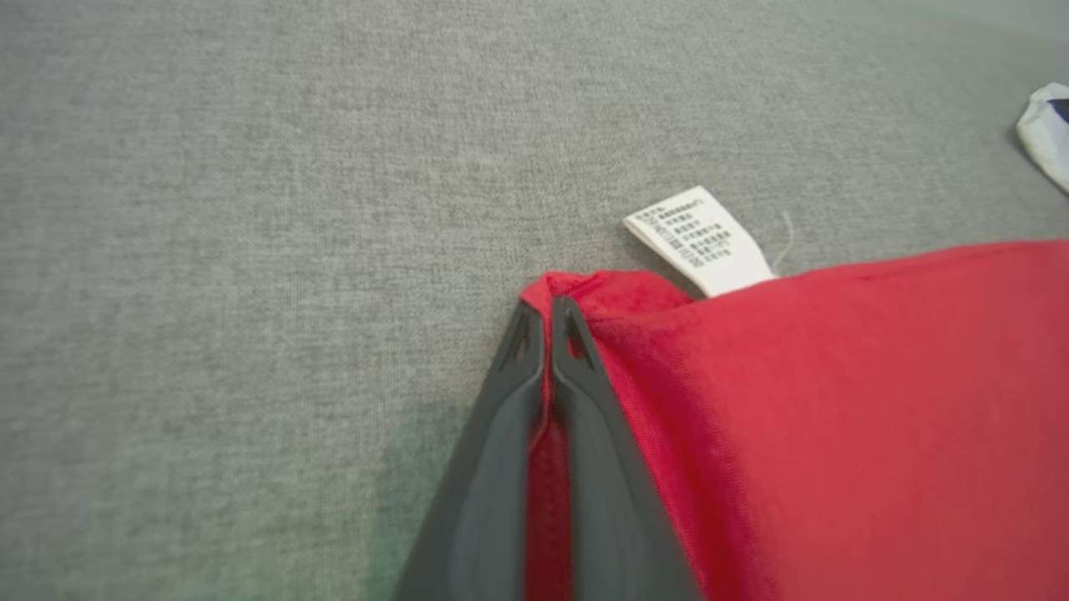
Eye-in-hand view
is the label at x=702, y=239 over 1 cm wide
Yes.
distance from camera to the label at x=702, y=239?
Roughly 10.2 cm.
